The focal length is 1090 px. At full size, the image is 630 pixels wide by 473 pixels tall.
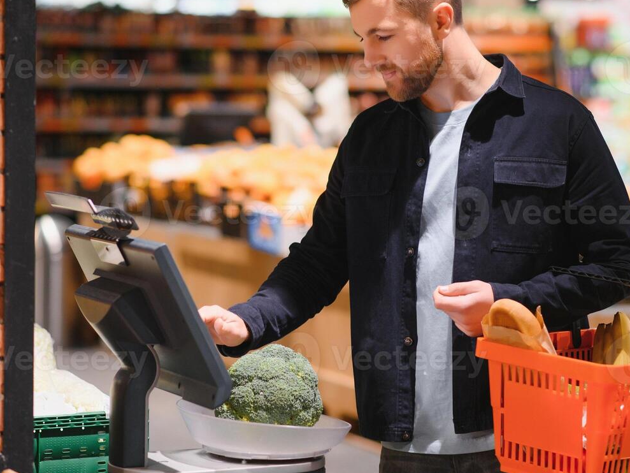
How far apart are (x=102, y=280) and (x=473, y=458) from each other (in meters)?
0.80

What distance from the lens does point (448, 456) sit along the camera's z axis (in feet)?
7.04

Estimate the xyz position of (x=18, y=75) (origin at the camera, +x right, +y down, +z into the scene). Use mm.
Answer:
(-566, -308, 2100)

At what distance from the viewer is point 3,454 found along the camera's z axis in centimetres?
215

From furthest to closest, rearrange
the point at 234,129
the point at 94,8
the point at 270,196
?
the point at 94,8 > the point at 234,129 > the point at 270,196

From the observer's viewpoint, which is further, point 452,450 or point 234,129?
point 234,129

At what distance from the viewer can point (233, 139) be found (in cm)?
901

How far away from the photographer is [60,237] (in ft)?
25.7

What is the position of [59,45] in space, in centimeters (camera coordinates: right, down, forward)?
(-251, -188, 1080)

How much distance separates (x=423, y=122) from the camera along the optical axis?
7.26 ft

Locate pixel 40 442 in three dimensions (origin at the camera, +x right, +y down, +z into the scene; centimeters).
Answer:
(-55, 41, 221)

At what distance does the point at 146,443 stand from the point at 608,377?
30.8 inches

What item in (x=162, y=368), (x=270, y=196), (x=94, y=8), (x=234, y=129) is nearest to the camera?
(x=162, y=368)

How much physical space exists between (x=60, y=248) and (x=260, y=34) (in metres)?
4.54

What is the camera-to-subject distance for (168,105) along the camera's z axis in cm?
1139

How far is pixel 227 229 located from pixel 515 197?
4090 mm

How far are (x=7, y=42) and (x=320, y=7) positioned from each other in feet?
30.2

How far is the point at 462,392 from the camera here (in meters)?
2.10

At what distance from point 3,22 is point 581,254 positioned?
1.20m

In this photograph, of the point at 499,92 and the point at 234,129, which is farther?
the point at 234,129

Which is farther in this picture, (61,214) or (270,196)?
(61,214)

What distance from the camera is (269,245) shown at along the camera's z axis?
555cm

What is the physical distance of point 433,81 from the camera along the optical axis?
7.08 ft
